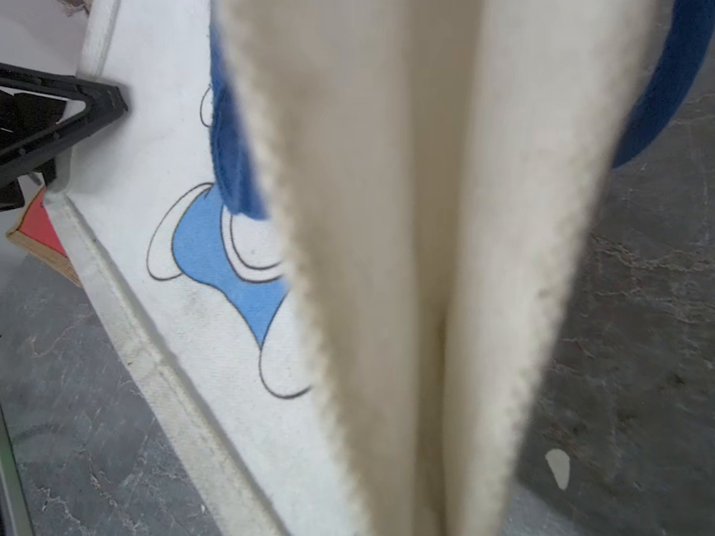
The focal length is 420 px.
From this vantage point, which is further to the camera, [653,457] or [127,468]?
[127,468]

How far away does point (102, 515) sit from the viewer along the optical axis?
325 mm

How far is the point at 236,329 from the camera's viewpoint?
18.6cm

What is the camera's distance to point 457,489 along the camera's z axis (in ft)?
0.23

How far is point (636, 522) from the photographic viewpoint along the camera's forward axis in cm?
13.7

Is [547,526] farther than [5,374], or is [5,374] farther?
[5,374]

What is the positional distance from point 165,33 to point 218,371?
172mm

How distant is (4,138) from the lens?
244mm

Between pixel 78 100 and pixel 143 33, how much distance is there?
49 millimetres

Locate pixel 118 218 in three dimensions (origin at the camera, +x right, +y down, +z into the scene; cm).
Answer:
(-13.0, -2.7, 25.6)

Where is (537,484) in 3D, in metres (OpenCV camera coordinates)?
(0.070, 0.077, 0.160)

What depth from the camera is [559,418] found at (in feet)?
0.53

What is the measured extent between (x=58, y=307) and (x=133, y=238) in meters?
0.33

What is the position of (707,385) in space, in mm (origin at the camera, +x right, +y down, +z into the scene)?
(123, 39, 134)

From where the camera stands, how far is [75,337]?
0.45 metres

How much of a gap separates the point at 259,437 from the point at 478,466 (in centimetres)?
13.0

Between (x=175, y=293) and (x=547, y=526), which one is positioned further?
(x=175, y=293)

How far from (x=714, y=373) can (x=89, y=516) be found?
15.13 inches

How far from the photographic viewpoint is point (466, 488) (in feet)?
0.22

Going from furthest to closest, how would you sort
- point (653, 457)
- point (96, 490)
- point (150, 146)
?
1. point (96, 490)
2. point (150, 146)
3. point (653, 457)

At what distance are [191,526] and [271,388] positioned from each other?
14.2 centimetres

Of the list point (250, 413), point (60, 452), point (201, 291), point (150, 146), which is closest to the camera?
point (250, 413)

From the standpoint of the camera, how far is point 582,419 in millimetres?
156
